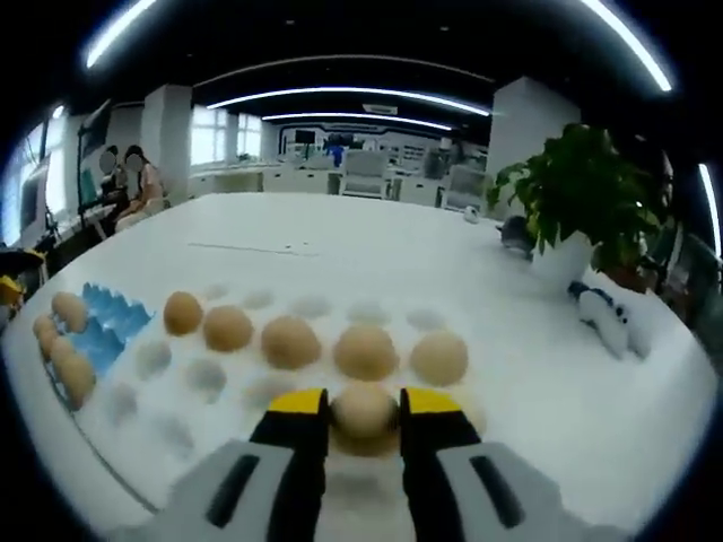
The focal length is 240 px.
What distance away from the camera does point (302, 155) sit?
5.03 m

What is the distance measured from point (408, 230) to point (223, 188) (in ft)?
10.13

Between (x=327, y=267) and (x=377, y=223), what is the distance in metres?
0.29

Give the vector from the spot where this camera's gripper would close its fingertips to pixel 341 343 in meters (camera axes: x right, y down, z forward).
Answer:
(-0.026, -0.013, 0.024)

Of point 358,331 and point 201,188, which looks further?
point 201,188

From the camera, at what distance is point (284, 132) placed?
5.56m

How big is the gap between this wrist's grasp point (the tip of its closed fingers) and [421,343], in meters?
0.04

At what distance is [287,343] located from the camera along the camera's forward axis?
14.7 centimetres

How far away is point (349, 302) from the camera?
0.26m

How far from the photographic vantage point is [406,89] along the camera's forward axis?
3.40 meters

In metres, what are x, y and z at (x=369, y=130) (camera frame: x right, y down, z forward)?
(0.152, -4.055, 5.534)

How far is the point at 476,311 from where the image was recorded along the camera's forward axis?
273mm

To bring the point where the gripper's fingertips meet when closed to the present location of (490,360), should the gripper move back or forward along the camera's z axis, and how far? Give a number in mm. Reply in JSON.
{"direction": "forward", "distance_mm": 68}

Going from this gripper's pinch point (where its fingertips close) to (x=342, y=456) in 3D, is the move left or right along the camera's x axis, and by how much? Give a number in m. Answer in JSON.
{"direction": "left", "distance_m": 0.023}

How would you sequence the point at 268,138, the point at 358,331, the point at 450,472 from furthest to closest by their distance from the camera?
the point at 268,138 → the point at 358,331 → the point at 450,472

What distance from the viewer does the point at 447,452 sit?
52 mm

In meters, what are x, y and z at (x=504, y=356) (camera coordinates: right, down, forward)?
(0.141, 0.077, 0.201)

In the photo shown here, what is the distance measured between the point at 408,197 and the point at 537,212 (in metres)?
2.18

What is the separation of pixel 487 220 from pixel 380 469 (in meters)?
0.99

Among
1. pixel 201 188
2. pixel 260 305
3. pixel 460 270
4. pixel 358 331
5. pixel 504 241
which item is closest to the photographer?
pixel 358 331

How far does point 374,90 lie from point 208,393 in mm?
5065

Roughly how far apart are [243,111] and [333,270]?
6.94 metres

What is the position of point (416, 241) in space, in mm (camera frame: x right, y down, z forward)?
(110, -82, 492)

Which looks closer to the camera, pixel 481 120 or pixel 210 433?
pixel 210 433

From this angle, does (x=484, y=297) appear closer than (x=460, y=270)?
Yes

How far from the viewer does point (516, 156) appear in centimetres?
217.2

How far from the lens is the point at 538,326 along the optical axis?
0.25 metres
